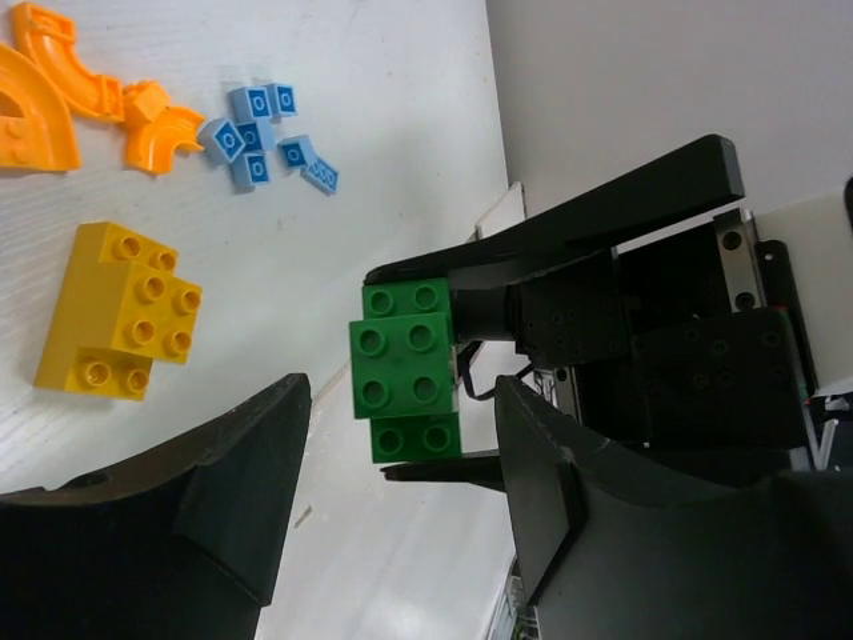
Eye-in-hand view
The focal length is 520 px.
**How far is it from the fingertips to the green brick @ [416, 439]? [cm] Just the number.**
3.4

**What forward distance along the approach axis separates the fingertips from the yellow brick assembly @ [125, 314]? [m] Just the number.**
0.034

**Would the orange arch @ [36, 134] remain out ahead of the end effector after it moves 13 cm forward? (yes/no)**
no

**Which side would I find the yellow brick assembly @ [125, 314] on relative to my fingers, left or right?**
left

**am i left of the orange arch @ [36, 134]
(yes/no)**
no

